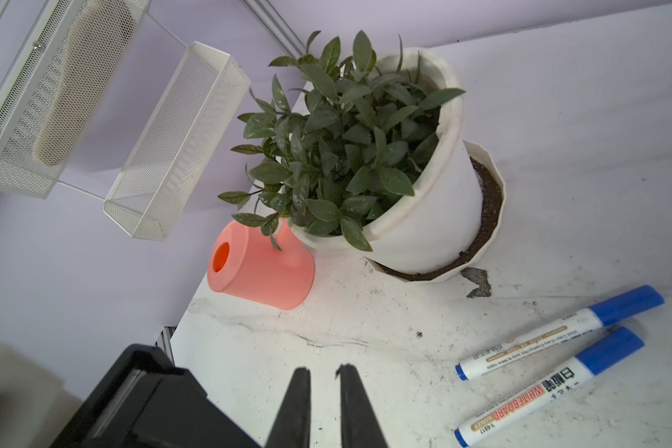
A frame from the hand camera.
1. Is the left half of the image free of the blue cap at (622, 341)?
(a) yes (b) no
a
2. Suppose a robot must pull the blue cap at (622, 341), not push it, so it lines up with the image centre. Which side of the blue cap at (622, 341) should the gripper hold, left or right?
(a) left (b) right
a
